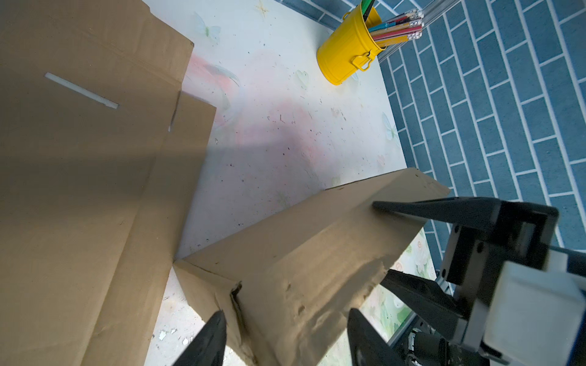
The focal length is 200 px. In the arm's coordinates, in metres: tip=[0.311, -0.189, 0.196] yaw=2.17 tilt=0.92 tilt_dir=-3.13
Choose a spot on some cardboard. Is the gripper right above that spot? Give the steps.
Cardboard: at (94, 205)
Spot straight below the gripper: (257, 309)
Error right in the picture: about -0.093 m
Error up in the picture: about 0.075 m
Picture right, in the arm's axes = (cos(yaw), sin(yaw)) = (cos(2.17), sin(2.17)) = (-0.564, 0.826)
Picture up, in the arm's axes = (-sin(yaw), cos(yaw)) = (-0.826, -0.564)
Move = error right * picture right + error up * picture up = -0.093 * (-0.564, 0.826) + 0.075 * (-0.826, -0.564) = (-0.009, -0.119) m
New position = tip + move = (0.311, -0.189) + (-0.009, -0.119) = (0.302, -0.308) m
Length of the move = sqrt((-0.009)^2 + (-0.119)^2) = 0.119 m
Lined up (within 0.02 m)? 0.119 >= 0.02, so no
